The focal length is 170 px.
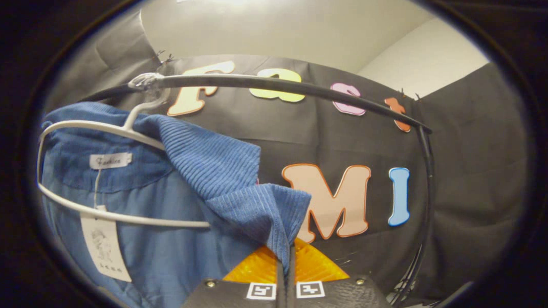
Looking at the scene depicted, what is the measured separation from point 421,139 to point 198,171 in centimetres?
37.8

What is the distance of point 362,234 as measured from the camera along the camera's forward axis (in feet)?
1.537

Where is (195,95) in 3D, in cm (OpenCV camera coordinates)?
(-32.3, -27.5, 57.7)

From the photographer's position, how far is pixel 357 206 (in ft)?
1.632

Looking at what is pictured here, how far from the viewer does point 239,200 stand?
129 mm

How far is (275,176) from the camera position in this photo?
1.635 ft

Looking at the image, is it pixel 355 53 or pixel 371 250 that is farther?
pixel 355 53

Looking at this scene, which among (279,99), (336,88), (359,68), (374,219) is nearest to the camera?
(374,219)

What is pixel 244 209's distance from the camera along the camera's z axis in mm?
125

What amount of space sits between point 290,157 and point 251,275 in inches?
18.45

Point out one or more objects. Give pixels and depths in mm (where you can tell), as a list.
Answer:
- hanger (109,129)
- blue shirt (201,185): 135 mm

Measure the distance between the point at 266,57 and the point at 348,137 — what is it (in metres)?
0.680

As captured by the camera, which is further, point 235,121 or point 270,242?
point 235,121

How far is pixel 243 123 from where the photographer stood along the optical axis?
565 mm

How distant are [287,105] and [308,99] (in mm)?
112

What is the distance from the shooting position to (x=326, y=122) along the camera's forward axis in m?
0.625

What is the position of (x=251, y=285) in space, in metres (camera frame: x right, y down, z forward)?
(-0.013, 0.074, 0.056)

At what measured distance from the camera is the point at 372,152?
59.9cm
